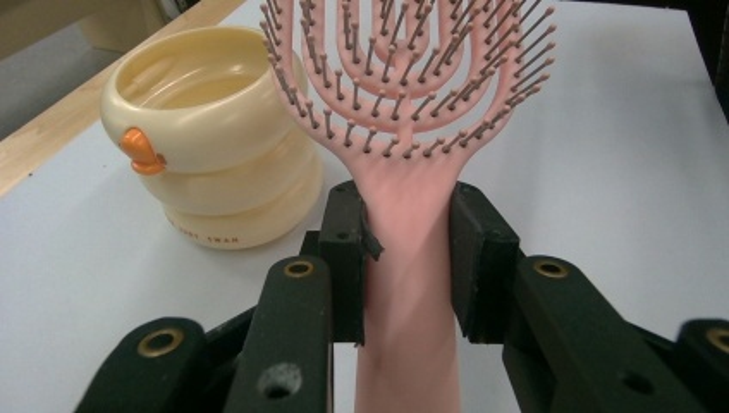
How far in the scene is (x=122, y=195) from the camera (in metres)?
0.268

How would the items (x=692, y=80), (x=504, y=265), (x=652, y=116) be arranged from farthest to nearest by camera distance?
(x=692, y=80)
(x=652, y=116)
(x=504, y=265)

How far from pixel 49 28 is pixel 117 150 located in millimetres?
1362

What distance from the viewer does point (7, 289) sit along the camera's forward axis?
0.222 m

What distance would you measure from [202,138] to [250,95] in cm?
2.9

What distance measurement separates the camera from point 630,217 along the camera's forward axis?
234mm

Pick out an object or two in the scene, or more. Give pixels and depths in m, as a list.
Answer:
- brush [404, 104]: 0.086 m

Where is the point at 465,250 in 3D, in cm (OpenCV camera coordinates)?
(2.2, 1.0, 8.3)

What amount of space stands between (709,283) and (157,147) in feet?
0.956

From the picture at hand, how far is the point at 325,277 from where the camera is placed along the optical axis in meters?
0.070

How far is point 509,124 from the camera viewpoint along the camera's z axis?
0.297 m

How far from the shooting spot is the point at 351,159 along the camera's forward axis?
0.303ft

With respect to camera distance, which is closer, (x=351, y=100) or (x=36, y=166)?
(x=351, y=100)

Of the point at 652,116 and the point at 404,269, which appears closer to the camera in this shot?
the point at 404,269

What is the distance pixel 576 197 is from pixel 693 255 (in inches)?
2.71

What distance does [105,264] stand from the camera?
230 mm

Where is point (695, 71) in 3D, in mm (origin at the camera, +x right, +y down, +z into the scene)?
(293, -120, 328)

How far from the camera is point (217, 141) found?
167 mm
